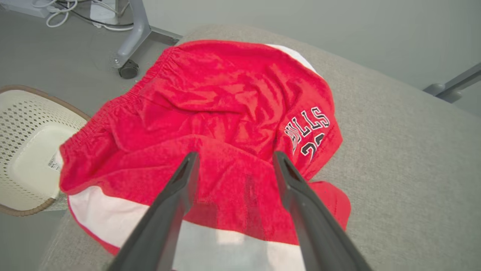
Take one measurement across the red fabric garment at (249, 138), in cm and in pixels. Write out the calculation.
Physical size ≈ 23.4 cm
Opposite edges: (104, 105), (330, 157)
Apparent size = √((330 − 104)² + (157 − 105)²) = 232 px
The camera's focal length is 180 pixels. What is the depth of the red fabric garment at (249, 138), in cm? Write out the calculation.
Depth = focal length × physical size / apparent size = 180 × 23.4 / 232 = 18.2 cm
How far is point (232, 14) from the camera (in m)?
0.510
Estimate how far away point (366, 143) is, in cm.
21.1
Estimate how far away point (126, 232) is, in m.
0.144
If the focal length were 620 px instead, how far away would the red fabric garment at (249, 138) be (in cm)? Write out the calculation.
Depth = focal length × physical size / apparent size = 620 × 23.4 / 232 = 62.5 cm
